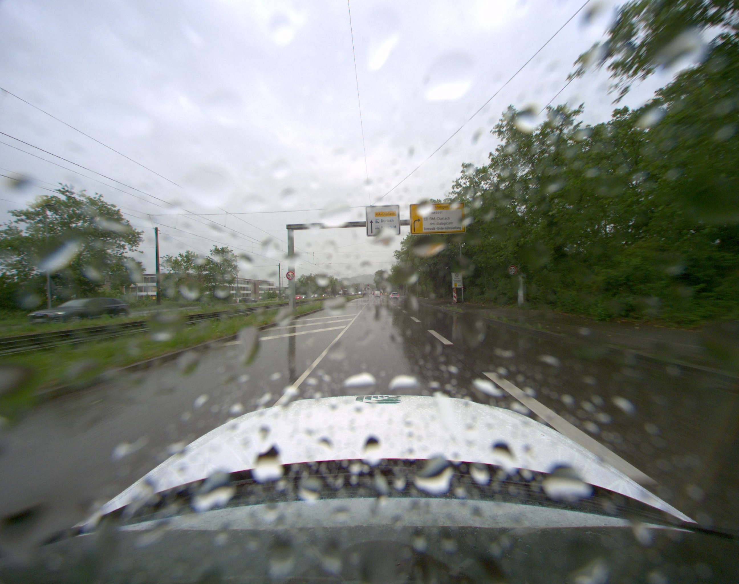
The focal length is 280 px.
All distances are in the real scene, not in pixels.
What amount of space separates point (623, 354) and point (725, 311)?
5.12 metres

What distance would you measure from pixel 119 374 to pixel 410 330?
15218 millimetres

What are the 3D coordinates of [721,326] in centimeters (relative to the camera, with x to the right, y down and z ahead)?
(979, 102, 781)

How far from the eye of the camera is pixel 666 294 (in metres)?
9.98

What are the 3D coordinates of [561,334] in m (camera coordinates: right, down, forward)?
(5.93, 1.37, 8.78)

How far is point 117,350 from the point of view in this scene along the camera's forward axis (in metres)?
6.29

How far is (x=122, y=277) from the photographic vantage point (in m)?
31.8

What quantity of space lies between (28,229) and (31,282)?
613 centimetres

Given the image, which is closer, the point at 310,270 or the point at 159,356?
the point at 159,356

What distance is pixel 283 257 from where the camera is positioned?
61.4 feet

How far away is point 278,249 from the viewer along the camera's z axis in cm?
1862

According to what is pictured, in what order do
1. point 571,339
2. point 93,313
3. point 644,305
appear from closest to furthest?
1. point 571,339
2. point 644,305
3. point 93,313

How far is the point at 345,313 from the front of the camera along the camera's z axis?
19421 millimetres

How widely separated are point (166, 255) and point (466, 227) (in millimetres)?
46187

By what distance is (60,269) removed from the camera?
1043 inches

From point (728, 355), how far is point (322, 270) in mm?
17662

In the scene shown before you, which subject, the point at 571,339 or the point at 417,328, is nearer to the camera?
the point at 571,339

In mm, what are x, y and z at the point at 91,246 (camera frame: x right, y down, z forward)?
(-29449, -4521, 28781)

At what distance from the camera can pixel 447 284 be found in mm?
36689

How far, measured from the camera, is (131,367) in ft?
17.8

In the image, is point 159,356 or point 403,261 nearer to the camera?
point 159,356

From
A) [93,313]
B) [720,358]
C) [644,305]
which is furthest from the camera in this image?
[93,313]

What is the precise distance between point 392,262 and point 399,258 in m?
0.56
